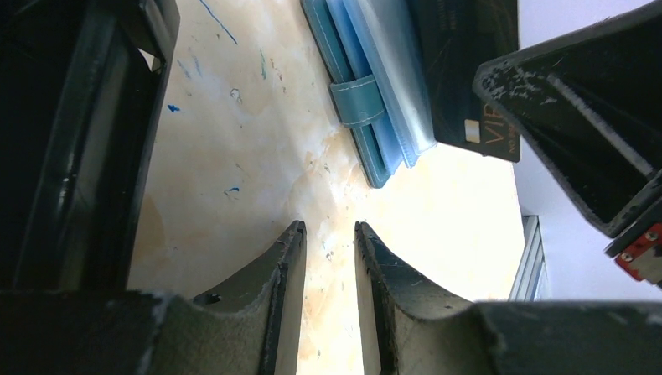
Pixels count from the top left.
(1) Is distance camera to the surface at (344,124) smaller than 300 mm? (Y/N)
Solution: Y
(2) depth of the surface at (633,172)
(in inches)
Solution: 4.2
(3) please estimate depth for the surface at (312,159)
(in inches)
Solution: 6.5
